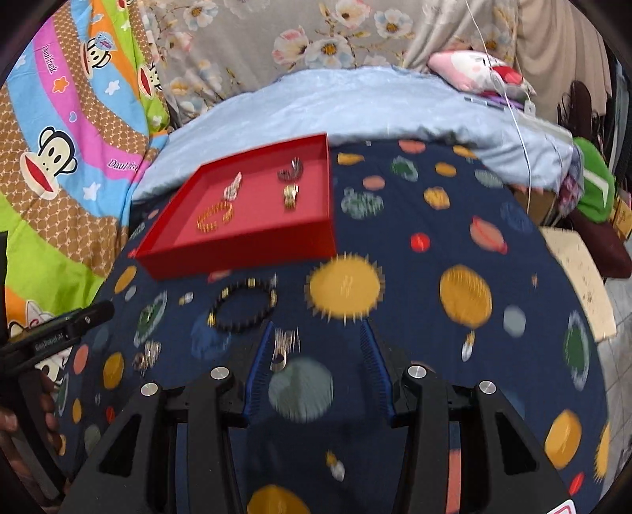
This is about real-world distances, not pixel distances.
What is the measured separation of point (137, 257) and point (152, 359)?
123 mm

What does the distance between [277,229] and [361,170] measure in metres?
0.200

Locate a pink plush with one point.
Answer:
(474,75)

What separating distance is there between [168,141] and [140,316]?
80.4cm

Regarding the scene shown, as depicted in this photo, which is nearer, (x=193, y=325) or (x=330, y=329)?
(x=330, y=329)

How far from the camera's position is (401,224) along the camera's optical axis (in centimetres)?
25.2

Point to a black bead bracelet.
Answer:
(243, 304)

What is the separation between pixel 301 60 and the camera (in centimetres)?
82.7

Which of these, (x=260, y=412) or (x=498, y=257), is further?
(x=498, y=257)

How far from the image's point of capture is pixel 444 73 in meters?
0.662

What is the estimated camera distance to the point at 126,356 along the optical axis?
8.08 inches

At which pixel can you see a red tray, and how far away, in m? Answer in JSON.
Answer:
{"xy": [236, 257], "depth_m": 0.238}

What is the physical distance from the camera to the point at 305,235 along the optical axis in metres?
0.214

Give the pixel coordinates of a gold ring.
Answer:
[290, 195]

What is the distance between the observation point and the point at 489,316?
0.163m

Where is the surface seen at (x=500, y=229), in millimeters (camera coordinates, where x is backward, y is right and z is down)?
(-219, 208, -42)

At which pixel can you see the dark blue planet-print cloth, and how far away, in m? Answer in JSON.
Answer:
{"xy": [434, 257], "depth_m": 0.214}

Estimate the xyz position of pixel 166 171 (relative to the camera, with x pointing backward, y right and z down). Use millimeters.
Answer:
(-473, -361, -225)

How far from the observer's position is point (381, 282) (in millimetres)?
209

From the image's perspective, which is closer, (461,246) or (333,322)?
(333,322)

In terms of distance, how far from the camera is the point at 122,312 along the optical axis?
9.94 inches

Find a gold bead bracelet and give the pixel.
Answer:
(215, 218)

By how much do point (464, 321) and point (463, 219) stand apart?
13.2 cm
